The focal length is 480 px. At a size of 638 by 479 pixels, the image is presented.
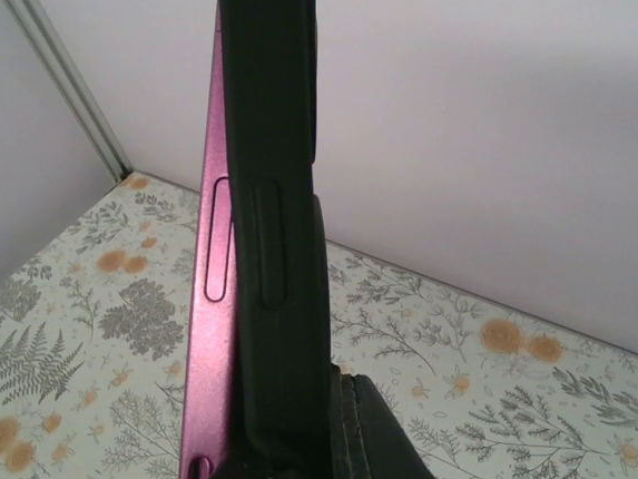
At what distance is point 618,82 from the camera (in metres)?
0.30

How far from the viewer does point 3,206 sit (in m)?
0.67

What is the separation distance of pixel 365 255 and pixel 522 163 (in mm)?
238

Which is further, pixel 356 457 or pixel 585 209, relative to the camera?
pixel 585 209

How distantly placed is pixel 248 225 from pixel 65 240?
717 mm

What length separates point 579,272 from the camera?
421 mm

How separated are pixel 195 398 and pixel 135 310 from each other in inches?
21.65

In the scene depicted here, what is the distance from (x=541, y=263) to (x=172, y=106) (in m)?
0.46

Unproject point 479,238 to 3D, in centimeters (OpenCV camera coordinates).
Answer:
(15.4, -0.1, 46.2)

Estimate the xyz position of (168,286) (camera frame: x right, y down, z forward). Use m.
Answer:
(-0.188, 0.059, 0.593)

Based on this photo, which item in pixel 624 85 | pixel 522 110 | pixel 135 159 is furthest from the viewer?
pixel 135 159

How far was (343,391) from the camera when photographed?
82 mm

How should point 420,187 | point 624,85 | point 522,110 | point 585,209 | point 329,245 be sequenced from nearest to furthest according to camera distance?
1. point 624,85
2. point 522,110
3. point 585,209
4. point 420,187
5. point 329,245

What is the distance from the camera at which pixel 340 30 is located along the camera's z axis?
1.255 feet

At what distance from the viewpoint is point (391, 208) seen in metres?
0.51

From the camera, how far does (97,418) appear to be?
48.7 centimetres

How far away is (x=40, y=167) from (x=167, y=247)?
9.67 inches

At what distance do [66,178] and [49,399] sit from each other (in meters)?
0.36

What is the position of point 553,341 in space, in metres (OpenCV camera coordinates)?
(0.226, 0.098, 0.464)

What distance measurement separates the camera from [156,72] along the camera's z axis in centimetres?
57.1

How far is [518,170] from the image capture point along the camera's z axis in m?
0.38

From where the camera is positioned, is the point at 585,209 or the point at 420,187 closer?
the point at 585,209

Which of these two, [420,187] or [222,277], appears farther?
[420,187]
